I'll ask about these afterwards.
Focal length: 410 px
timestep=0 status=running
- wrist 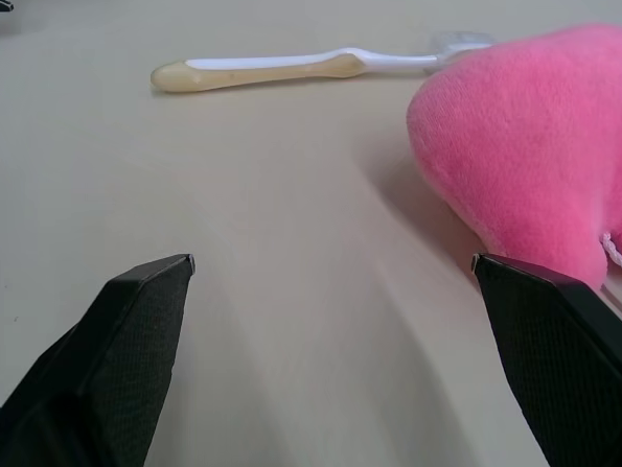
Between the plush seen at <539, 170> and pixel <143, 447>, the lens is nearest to pixel <143, 447>.
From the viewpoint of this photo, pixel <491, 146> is 133 mm away.
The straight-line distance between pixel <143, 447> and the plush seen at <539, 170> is 130 mm.
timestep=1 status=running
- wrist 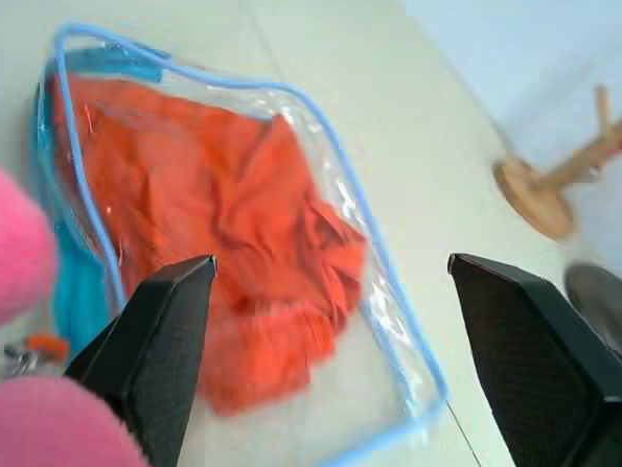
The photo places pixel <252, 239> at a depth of 245 mm.
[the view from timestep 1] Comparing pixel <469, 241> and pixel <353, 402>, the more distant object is pixel <469, 241>.
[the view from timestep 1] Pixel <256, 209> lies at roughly 257 mm from the camera.
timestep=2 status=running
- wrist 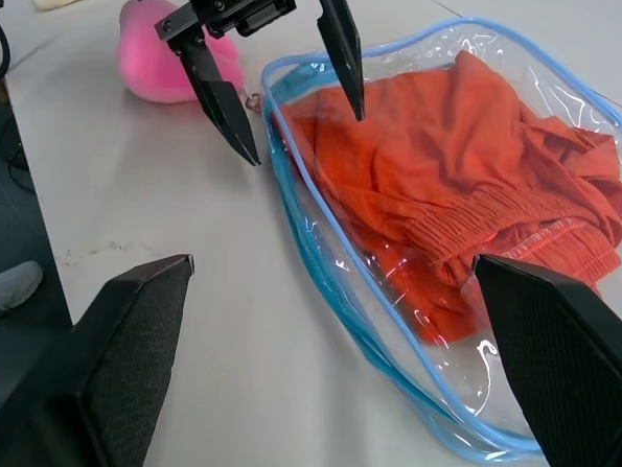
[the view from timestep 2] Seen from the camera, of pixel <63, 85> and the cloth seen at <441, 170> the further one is pixel <63, 85>.
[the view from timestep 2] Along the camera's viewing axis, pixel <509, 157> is 246 mm out.
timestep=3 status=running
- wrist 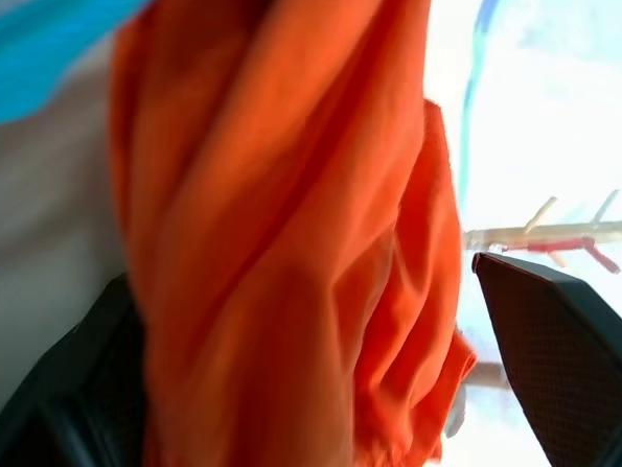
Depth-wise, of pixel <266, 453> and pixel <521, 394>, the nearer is pixel <266, 453>.
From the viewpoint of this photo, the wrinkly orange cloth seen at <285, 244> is 64 mm away.
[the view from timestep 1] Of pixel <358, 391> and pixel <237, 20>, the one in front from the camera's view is pixel <358, 391>.
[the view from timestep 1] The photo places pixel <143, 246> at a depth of 183 mm.
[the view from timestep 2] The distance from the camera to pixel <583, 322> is 65 mm.
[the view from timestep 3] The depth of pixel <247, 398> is 62 mm.
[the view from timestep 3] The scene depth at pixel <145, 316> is 69 mm.
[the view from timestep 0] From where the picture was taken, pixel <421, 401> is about 131 mm away.
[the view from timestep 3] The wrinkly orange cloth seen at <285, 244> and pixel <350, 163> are 17 mm apart.
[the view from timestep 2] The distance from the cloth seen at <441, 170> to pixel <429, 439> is 142 mm.
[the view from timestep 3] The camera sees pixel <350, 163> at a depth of 67 mm.
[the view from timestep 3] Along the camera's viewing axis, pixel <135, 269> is 70 mm out.
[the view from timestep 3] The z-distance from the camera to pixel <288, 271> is 63 mm.
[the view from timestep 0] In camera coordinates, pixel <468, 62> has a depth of 141 mm.
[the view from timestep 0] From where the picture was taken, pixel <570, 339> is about 67 mm away.
